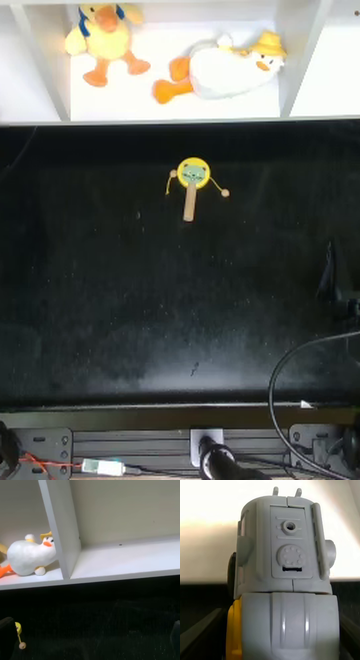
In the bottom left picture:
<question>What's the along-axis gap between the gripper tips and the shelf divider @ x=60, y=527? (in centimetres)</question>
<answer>21.9 centimetres</answer>
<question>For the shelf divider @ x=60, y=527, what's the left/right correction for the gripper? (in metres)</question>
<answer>left: 0.065 metres</answer>
